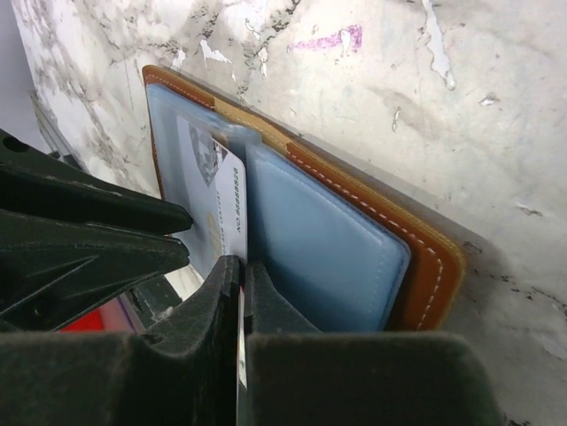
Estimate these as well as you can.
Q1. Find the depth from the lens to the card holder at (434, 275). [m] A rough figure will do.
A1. 0.08 metres

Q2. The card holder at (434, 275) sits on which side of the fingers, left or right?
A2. right

